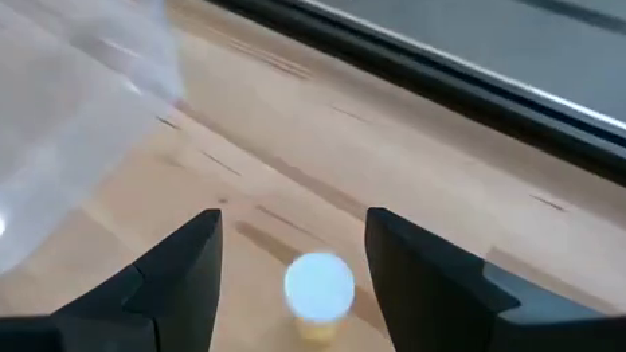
[request] Robot, how far are your fingertips from the white cap, in centimeters?
[reply] roughly 6.2 centimetres
